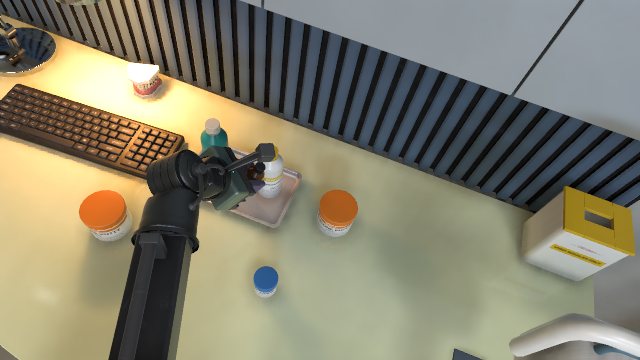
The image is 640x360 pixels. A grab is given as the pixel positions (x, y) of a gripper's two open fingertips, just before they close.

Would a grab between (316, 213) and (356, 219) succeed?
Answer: Yes

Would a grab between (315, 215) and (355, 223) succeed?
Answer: Yes

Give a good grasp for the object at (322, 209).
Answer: [[316, 208], [356, 219]]

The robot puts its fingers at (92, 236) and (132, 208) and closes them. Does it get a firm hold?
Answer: Yes

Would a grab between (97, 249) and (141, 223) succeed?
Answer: No

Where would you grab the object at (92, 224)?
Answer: [[84, 227], [128, 204]]

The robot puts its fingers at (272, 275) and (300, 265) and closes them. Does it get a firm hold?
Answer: No

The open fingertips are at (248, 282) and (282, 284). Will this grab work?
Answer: Yes

